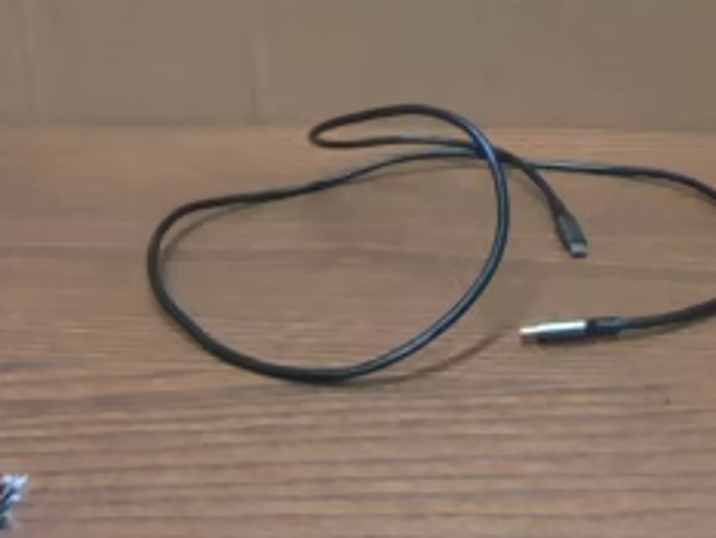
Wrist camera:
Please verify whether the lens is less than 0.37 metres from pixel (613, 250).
no
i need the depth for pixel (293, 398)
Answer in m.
0.411
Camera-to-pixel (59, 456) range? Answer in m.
0.393
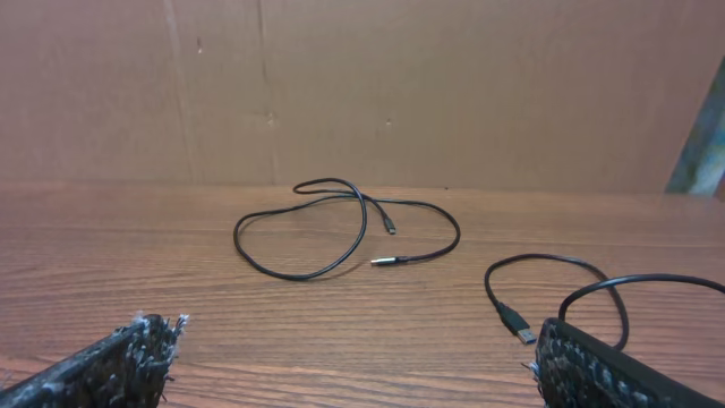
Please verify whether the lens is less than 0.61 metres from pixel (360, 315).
yes
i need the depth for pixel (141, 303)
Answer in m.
0.371
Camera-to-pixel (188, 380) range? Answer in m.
0.291
